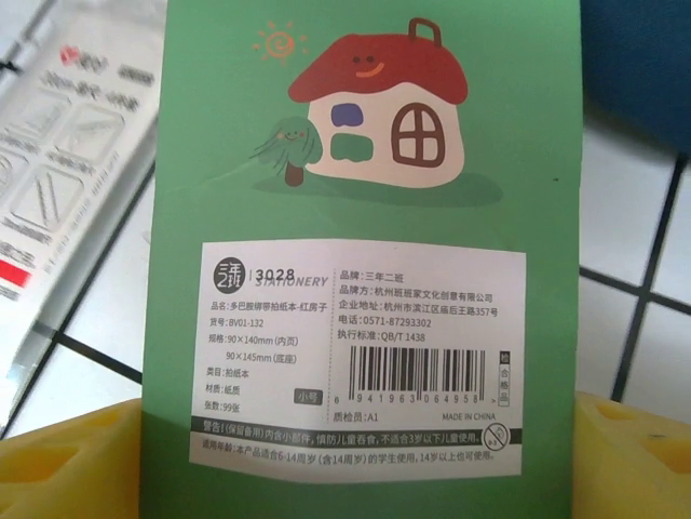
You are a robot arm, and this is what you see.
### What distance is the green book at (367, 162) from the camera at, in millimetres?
Around 79 millimetres.

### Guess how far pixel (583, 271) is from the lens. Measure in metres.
Maybe 0.156 metres.

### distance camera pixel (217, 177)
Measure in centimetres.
8.2 centimetres or so.

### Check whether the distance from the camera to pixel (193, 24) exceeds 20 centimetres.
no

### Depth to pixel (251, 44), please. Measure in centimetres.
It's 8.4 centimetres away.

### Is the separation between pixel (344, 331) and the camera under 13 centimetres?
yes

